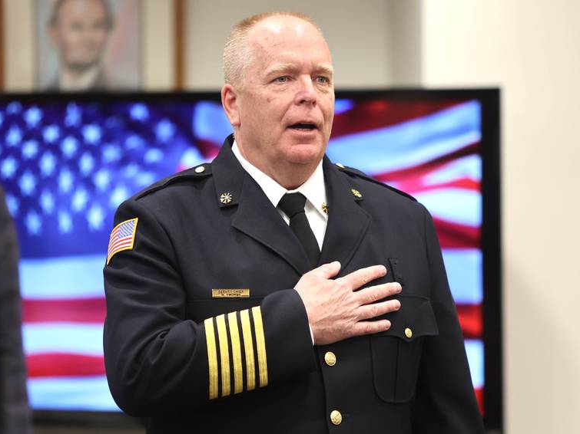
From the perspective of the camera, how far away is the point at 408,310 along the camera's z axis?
3107mm

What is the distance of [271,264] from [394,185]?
3.03 meters

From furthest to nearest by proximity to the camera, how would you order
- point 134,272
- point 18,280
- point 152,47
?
point 152,47 → point 18,280 → point 134,272

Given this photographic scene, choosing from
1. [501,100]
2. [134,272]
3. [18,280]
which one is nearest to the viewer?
[134,272]

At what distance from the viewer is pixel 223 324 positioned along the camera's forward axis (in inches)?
111

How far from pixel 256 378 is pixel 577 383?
343cm

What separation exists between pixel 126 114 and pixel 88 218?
0.39 m

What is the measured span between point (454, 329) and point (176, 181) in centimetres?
60

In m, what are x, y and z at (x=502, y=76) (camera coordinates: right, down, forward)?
(0.75, -0.50, 6.08)

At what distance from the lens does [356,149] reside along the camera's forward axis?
19.8ft

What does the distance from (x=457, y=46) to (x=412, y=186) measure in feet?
1.73

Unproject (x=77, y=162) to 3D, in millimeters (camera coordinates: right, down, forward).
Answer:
(-755, -196, 6145)

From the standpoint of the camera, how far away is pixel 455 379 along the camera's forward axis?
3.22 metres

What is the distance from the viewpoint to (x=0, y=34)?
285 inches

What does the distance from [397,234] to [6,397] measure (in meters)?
1.50

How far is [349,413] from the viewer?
2943mm

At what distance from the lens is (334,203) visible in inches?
127

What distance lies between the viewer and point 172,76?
7258mm

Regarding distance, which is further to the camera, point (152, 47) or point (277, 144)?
point (152, 47)

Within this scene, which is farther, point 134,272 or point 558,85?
point 558,85

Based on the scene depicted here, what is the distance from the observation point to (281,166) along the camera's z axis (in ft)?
10.5

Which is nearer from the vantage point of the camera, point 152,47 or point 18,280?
point 18,280

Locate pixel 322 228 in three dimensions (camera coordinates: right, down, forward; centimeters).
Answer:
(6, 2, 320)
